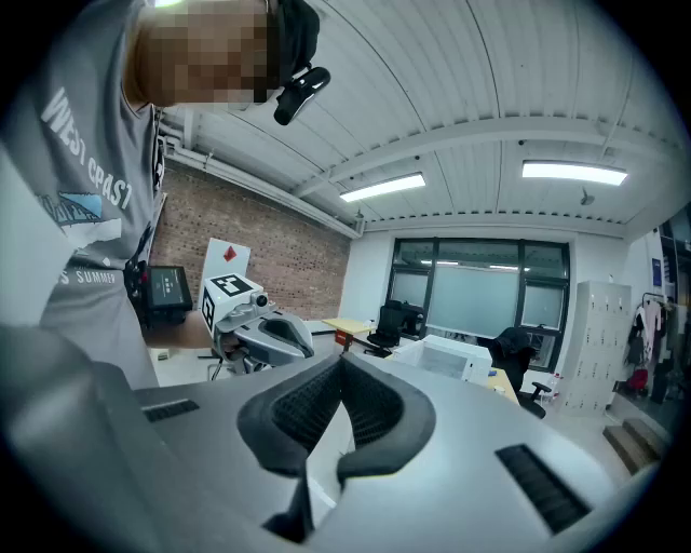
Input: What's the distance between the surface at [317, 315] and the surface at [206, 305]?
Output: 369.4 cm.
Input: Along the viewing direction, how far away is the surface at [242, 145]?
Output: 170.0 cm.
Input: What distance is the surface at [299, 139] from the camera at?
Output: 163.2 cm.
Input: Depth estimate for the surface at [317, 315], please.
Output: 374.7 cm.
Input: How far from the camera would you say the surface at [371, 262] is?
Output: 385.5 cm.
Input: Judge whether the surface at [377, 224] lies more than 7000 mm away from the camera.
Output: Nope.
